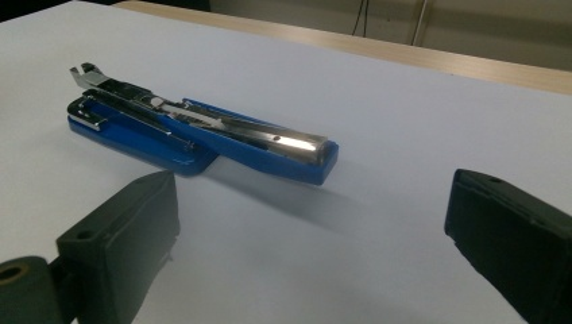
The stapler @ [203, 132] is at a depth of 17.3 centimetres.
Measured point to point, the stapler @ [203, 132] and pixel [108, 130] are 8.9 centimetres apart.
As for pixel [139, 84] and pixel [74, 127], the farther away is pixel [139, 84].
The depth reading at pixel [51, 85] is 28.5 centimetres.
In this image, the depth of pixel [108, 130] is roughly 21.1 centimetres.
